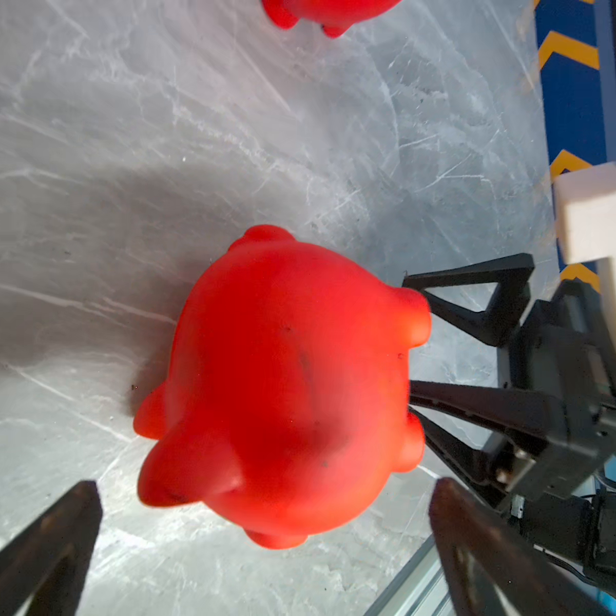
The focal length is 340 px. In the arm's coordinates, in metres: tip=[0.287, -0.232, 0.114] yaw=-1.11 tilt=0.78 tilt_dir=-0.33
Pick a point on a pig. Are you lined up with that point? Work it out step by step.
Pig: at (283, 383)
Spot straight below the gripper: (268, 497)
Gap right in the picture ≈ 0.005 m
Gap up in the picture ≈ 0.029 m
Picture right, in the arm's axes = (cos(yaw), sin(yaw)) = (cos(-1.11), sin(-1.11)) = (0.445, -0.896)
Picture up, in the arm's axes = (-sin(yaw), cos(yaw)) = (0.896, 0.445)
Move = gap right × picture right + gap up × picture up = 0.005 × (0.445, -0.896) + 0.029 × (0.896, 0.445) = (0.028, 0.008) m
New position = tip + move = (0.287, -0.232) + (0.028, 0.008) = (0.315, -0.224) m
Distance to move = √(0.028² + 0.008²) = 0.029 m
Lined up (within 0.02 m)? 0.029 ≥ 0.02, so no
